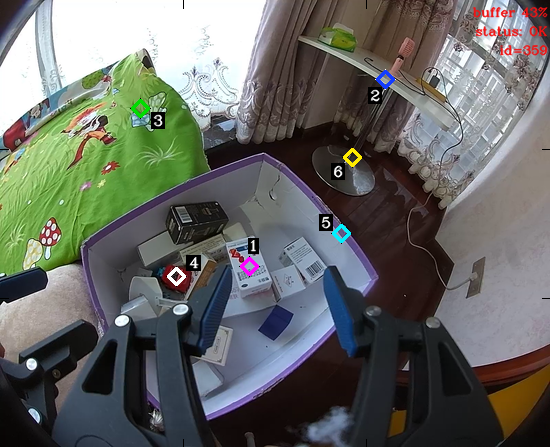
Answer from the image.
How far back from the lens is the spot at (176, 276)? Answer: 256mm.
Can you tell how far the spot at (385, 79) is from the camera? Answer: 519mm.
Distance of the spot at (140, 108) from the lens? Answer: 304mm.
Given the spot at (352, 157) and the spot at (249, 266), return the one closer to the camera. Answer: The spot at (249, 266).
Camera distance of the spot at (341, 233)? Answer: 267mm.
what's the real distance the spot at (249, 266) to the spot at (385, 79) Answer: 685mm.
